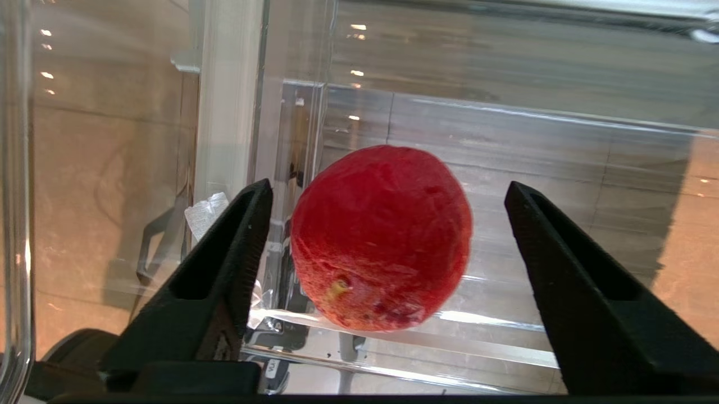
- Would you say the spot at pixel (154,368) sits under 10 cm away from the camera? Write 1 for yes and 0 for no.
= 1
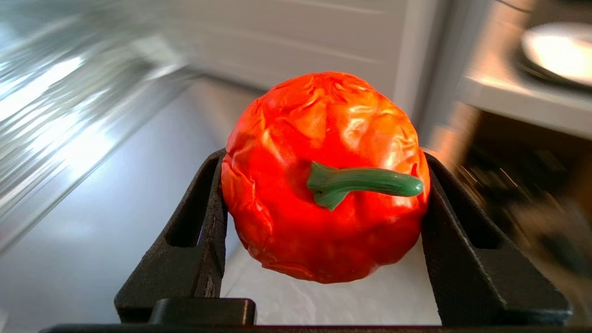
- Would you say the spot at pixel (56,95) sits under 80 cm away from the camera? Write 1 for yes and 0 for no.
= 1
